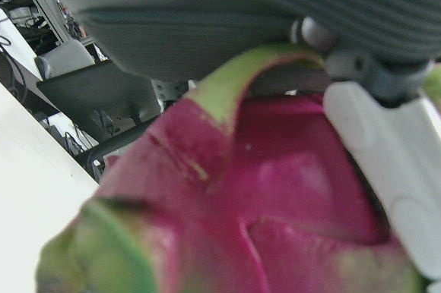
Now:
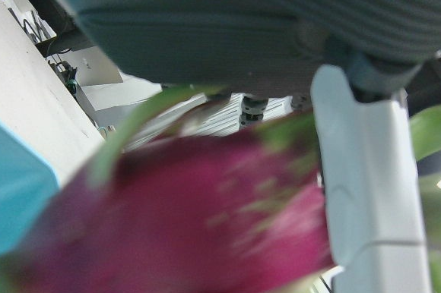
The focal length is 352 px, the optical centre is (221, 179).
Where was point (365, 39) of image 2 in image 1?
on the gripper
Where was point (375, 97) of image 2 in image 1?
on the gripper
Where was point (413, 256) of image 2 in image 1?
out of view
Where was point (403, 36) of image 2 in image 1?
on the gripper
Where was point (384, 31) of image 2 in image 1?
on the gripper
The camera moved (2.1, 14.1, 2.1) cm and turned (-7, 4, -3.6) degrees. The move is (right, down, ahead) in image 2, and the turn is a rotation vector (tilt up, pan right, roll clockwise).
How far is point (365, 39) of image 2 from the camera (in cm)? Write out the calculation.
Same point in image 1: it moves with the camera, so can't triangulate
Estimated depth ≈ 6.6 cm
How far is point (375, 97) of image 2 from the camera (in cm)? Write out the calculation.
Same point in image 1: it moves with the camera, so can't triangulate
Estimated depth ≈ 7.3 cm
